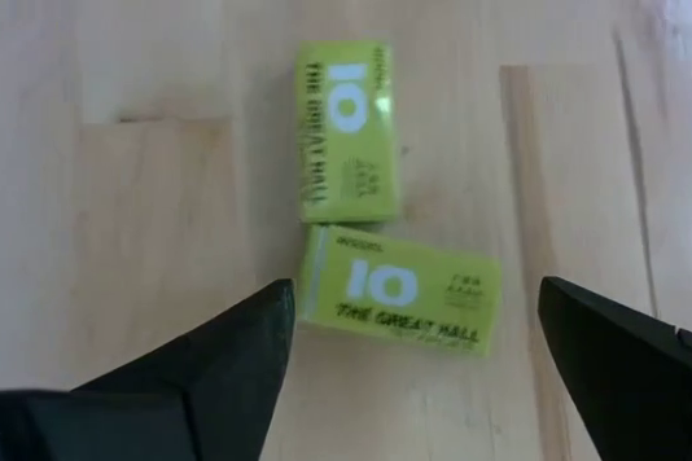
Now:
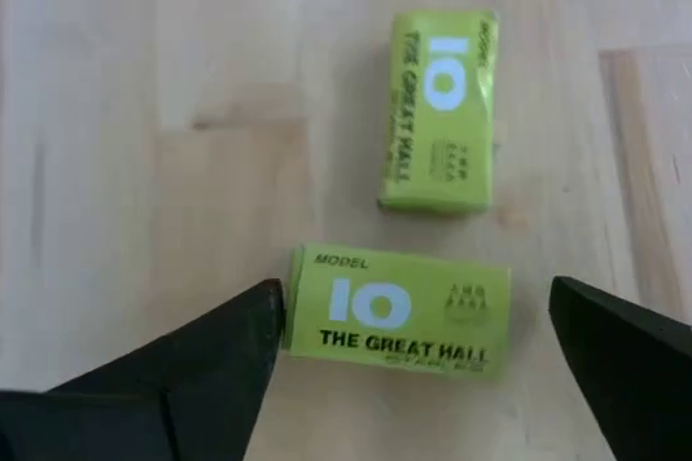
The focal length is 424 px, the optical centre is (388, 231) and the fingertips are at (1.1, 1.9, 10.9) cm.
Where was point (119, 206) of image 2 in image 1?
[42, 199]
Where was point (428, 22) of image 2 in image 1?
[327, 52]
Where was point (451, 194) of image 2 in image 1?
[363, 208]
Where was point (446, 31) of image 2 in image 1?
[345, 59]
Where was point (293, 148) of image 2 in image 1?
[218, 145]
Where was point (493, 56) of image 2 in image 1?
[389, 80]
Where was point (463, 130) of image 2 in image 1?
[368, 148]
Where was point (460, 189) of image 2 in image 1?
[371, 203]
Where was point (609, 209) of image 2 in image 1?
[503, 207]
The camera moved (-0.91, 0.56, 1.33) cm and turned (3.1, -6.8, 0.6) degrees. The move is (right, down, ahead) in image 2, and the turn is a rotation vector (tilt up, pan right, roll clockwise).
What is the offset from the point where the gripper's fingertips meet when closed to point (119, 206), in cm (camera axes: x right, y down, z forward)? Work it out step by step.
Match in image 1: (42, 199)
Lens distortion: small
With the camera's turn undone = (42, 199) rotated by (-3.1, 6.8, -0.6) degrees = (119, 227)
Shift in y = 227 - 206 = 21 px
Pixels from centre = 227 - 231 = -4 px
Depth = (focal length * move down - pixels from centre * move ahead) / shift = (424 * 0.56 - (-4) * 1.33) / 21 = (237.44 - (-5.32)) / 21 = 242.76 / 21 = 11.6 cm
Right of the camera = (x - centre x) * depth / focal length = (119 - 388) * 11.6 / 424 = -7.4 cm
Down from the camera = (y - centre y) * depth / focal length = (206 - 231) * 11.6 / 424 = -0.7 cm
Offset = (right, down, depth) - fingertips = (-7.4, -0.7, 11.6) - (1.1, 1.9, 10.9) = (-8.5, -2.6, 0.7) cm
Would the fingertips close on that exact spot? no
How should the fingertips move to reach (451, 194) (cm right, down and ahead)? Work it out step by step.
Match in image 1: (363, 208)
Lens distortion: small
With the camera's turn undone = (363, 208) rotated by (-3.1, 6.8, -0.6) degrees = (413, 231)
Shift in x = 413 - 451 = -38 px
Pixels from centre = 413 - 388 = 25 px
Depth = (focal length * move right - pixels from centre * move ahead) / shift = (424 * (-0.91) - 25 * 1.33) / (-38) = (-385.84 - 33.25) / (-38) = -419.09 / (-38) = 11.0 cm
Right of the camera = (x - centre x) * depth / focal length = (451 - 388) * 11.0 / 424 = 1.6 cm
Down from the camera = (y - centre y) * depth / focal length = (194 - 231) * 11.0 / 424 = -1.0 cm
Offset = (right, down, depth) - fingertips = (1.6, -1.0, 11.0) - (1.1, 1.9, 10.9) = (0.5, -2.9, 0.1) cm
Would the fingertips close on that exact spot? no
